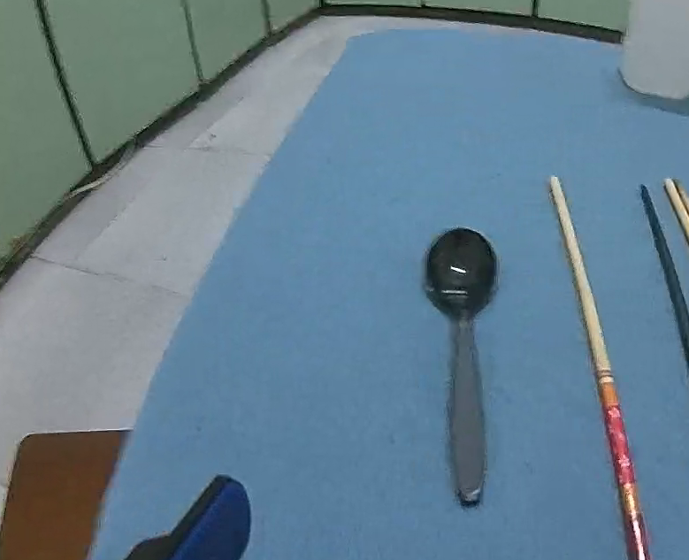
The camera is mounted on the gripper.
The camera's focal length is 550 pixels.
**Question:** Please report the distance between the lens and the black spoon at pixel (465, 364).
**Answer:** 23.0 centimeters

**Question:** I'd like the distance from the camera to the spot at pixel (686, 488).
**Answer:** 17.1 centimeters

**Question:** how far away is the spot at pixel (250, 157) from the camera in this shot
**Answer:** 141.7 centimeters

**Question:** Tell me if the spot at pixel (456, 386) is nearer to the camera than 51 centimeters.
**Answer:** yes

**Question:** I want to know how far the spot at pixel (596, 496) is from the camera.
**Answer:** 17.8 centimeters

